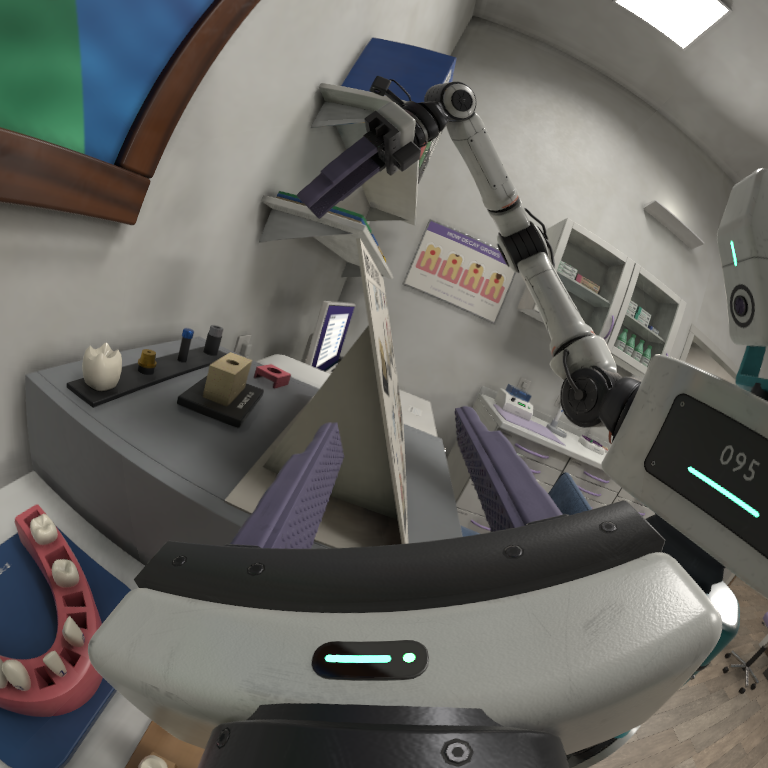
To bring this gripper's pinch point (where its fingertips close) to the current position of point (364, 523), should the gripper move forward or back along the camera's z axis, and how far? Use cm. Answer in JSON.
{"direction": "forward", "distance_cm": 14.4}

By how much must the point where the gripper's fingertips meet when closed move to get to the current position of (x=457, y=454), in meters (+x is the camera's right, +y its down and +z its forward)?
(0.469, 0.428, 1.924)

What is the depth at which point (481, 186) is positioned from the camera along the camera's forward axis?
1.558ft

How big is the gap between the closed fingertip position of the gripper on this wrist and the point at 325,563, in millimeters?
139

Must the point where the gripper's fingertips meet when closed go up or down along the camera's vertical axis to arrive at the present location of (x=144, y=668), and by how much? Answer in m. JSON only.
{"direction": "down", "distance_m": 0.022}

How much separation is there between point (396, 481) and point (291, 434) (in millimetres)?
139

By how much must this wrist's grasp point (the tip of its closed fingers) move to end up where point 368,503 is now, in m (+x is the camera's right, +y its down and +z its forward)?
(-0.027, 0.108, 0.170)

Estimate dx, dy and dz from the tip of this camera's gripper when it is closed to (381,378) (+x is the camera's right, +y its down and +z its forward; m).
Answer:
(-0.011, -0.035, 0.059)

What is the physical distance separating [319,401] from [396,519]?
16.7 centimetres

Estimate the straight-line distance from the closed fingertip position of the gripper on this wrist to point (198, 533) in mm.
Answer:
241

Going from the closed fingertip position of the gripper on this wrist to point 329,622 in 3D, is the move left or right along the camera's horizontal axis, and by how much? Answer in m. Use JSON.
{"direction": "left", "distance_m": 0.019}

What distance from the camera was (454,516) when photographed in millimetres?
437

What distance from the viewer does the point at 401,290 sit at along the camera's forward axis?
211.0cm

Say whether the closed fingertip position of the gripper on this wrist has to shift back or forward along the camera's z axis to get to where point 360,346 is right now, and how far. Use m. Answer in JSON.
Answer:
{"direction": "forward", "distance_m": 0.128}

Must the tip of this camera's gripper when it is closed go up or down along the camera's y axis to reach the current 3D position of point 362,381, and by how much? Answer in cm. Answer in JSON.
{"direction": "up", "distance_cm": 3.3}

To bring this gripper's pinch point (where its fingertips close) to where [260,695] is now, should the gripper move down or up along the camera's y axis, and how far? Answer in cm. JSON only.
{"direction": "down", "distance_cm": 1.8}

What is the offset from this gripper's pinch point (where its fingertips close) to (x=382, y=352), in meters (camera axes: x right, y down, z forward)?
(-0.010, -0.060, 0.112)

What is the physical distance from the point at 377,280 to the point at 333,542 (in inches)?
11.88

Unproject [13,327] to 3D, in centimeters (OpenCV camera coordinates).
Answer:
(-47.3, -7.2, 23.9)

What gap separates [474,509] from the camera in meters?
1.767
